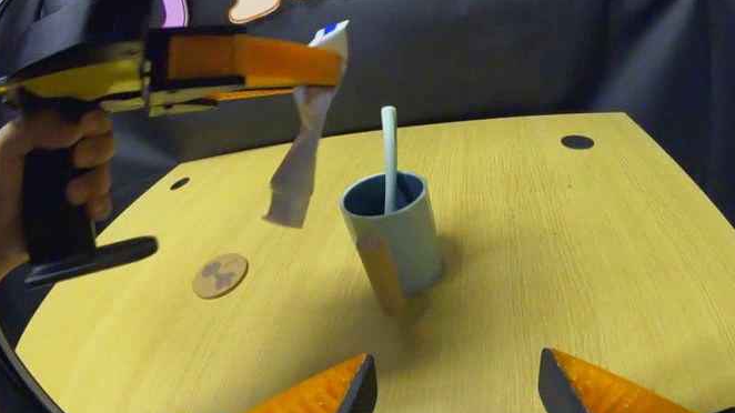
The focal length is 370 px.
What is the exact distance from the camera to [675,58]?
1.465 feet

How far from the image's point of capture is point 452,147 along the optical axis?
55.7cm

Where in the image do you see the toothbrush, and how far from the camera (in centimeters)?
[389,145], 30.1 centimeters

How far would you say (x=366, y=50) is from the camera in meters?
0.595

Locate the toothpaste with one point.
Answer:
(299, 172)

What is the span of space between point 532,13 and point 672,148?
18.10 inches

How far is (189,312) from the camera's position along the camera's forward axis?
367 mm

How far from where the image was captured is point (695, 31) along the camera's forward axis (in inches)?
15.55

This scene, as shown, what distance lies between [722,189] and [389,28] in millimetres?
865

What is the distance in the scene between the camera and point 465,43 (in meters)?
0.550

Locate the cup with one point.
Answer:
(395,229)

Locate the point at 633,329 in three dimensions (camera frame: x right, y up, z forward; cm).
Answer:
(19.9, -11.1, 20.3)

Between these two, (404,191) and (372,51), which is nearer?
(404,191)

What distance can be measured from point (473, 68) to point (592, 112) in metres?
0.264

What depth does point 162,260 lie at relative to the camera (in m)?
0.485

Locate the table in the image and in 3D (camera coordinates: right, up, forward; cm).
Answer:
(584,268), at (19.3, -6.5, 27.4)

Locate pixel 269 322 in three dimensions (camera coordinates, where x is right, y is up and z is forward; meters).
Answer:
(-0.103, -0.127, 0.329)

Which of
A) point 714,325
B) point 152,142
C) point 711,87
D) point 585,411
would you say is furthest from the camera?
point 152,142

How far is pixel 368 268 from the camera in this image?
25.4cm

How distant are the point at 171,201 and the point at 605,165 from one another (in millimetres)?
793

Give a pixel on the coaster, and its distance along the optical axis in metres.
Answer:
(220, 275), 0.409 metres

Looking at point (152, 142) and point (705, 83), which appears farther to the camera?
point (152, 142)
